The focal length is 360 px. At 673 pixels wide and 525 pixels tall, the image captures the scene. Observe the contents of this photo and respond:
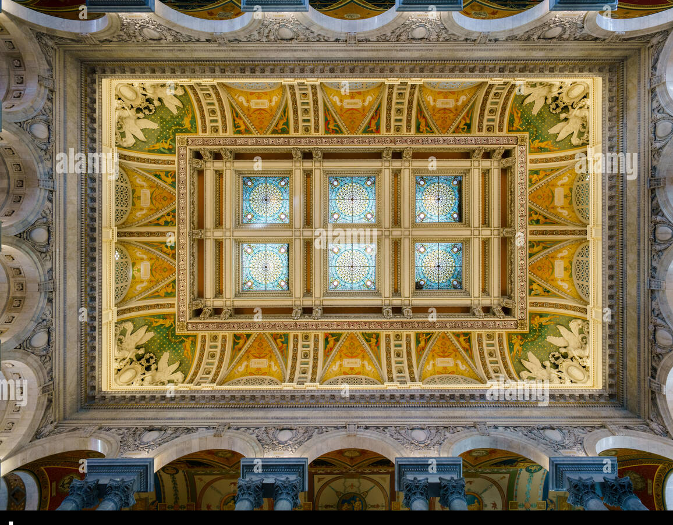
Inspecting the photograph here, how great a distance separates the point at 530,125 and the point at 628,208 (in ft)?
13.9

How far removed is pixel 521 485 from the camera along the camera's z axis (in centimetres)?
1043

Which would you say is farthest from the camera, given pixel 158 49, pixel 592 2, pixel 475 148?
pixel 475 148

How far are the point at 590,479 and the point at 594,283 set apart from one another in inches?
210

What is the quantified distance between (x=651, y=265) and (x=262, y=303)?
11.3 meters

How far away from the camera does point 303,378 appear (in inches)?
474

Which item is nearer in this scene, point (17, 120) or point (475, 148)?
point (17, 120)

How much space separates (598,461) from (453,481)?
3.33m

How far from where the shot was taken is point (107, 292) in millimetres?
10937

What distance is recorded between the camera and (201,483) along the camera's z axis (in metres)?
10.7

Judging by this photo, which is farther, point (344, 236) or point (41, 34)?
point (344, 236)

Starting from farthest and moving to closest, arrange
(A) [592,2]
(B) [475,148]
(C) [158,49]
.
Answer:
(B) [475,148], (C) [158,49], (A) [592,2]

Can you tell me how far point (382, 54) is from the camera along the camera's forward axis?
923 centimetres

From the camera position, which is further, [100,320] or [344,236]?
[344,236]

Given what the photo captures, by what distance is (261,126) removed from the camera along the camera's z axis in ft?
40.6

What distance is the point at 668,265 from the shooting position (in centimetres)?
849

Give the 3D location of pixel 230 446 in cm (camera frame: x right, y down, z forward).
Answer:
(-267, 467, 924)

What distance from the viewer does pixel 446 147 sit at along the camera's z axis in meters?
12.2

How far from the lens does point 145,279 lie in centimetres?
1251

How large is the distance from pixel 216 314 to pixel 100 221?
469cm

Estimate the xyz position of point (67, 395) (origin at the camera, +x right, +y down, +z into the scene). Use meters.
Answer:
(-7.05, 3.51, 9.73)

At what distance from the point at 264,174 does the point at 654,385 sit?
13.0 m

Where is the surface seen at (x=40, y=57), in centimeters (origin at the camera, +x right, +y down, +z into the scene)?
(-691, -480, 877)
